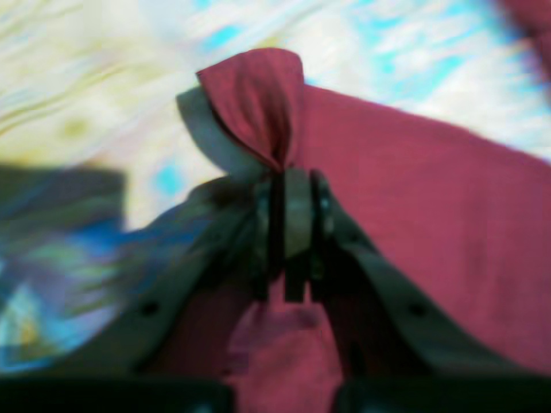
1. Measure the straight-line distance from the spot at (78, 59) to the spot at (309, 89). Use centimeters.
Around 9.5cm, point to point.
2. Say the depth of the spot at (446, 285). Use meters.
Roughly 0.192m.
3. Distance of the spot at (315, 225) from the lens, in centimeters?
9.4cm or so.
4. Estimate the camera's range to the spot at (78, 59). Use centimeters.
Roughly 11.5cm from the viewpoint.
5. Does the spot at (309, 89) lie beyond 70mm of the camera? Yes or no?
Yes
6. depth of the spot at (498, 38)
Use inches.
Roughly 8.0in from the viewpoint.
